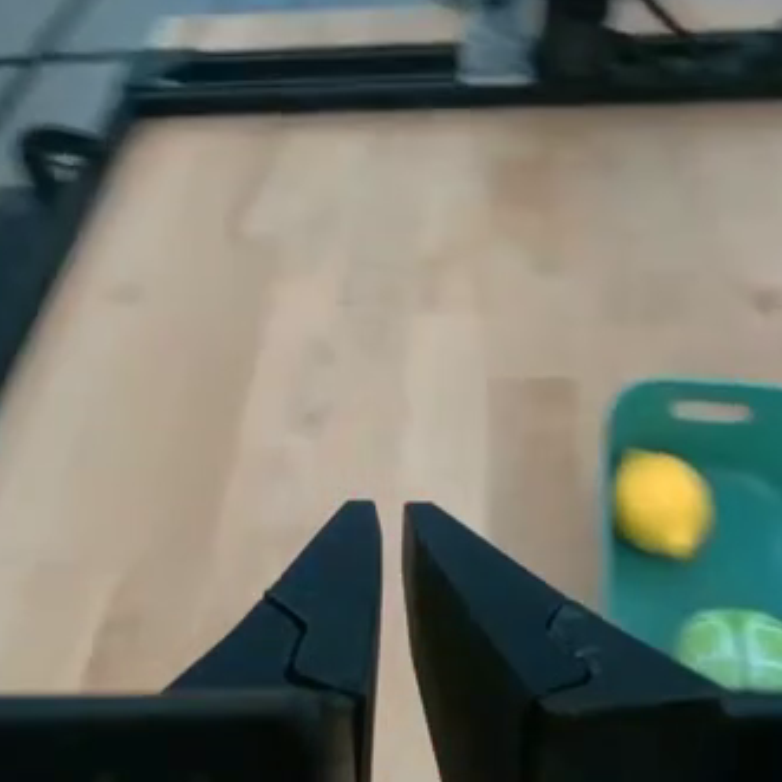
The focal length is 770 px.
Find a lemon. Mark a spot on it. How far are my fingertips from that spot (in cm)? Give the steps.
Where the fingertips would meet: pixel (395, 543), depth ≈ 11.0 cm
Lemon: pixel (662, 502), depth ≈ 33.2 cm
Ahead = object depth − fingertip depth = 33.2 − 11.0 = 22.2 cm
Right of the fingertips ≈ 13.7 cm
Down from the fingertips ≈ 2.1 cm
Distance = √(ahead² + right² + down²) = √(22.2² + 13.7² + 2.1²) = 26.2 cm
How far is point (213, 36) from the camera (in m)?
0.694
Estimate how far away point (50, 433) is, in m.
0.448
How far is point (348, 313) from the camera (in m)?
0.480
